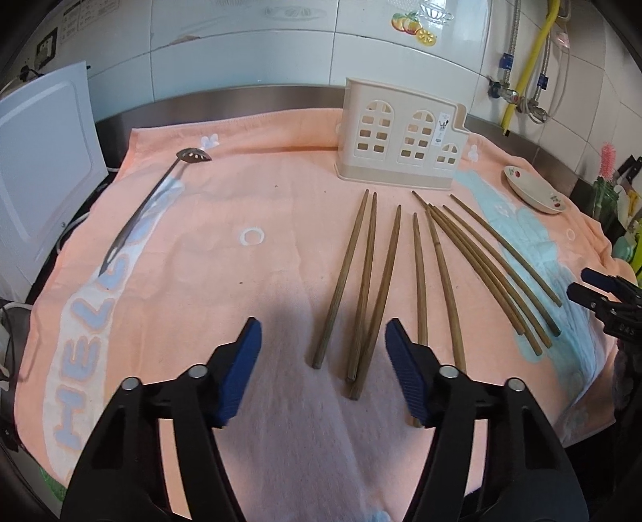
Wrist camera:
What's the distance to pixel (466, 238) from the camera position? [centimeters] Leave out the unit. 27.0
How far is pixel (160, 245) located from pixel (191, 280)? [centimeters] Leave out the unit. 6.3
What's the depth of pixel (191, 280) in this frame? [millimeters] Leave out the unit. 193
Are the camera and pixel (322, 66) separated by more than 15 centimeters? Yep.
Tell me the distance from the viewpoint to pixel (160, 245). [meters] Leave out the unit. 0.212
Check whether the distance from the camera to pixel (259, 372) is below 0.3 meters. Yep.
